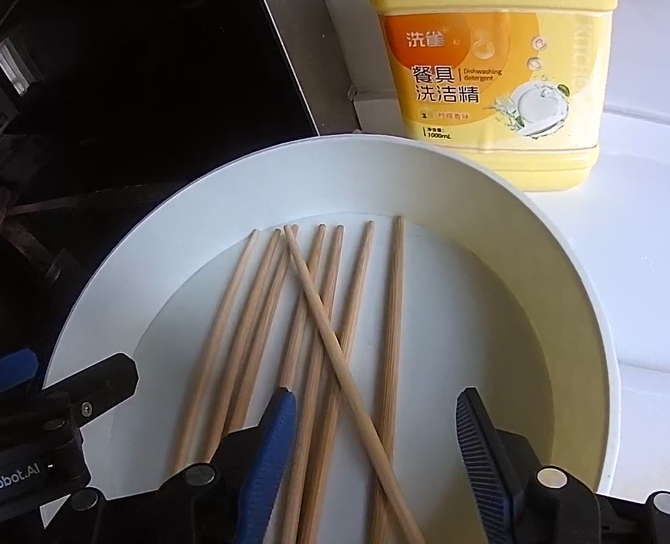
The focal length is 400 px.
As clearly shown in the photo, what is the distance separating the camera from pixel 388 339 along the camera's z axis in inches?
7.91

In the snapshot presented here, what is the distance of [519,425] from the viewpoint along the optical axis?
0.158 metres

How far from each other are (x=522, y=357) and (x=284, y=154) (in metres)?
0.178

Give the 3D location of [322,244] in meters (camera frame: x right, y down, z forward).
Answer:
(-0.008, -0.017, 0.255)

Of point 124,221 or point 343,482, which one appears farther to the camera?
point 124,221

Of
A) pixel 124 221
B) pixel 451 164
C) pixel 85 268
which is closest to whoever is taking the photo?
pixel 451 164

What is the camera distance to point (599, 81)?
6.98 inches

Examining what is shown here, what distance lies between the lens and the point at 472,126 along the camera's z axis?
0.228 meters

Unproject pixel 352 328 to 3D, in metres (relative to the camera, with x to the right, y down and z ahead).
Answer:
(0.009, 0.029, 0.210)

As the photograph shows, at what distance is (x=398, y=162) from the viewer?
21.7 centimetres

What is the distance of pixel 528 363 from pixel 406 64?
0.582ft

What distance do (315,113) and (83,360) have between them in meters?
0.236

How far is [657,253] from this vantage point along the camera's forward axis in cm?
20.3

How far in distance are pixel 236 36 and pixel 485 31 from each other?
0.162 m

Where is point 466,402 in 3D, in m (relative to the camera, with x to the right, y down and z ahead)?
(0.035, 0.034, 0.099)

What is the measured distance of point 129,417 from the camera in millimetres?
224

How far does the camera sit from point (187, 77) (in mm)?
278

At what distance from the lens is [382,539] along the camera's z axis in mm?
144

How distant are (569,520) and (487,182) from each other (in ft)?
0.508

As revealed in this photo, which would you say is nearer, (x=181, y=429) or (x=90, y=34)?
(x=181, y=429)

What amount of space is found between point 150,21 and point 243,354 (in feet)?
0.832

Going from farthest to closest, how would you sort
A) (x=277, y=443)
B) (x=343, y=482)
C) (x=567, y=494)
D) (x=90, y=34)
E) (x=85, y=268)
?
(x=85, y=268) → (x=90, y=34) → (x=343, y=482) → (x=277, y=443) → (x=567, y=494)
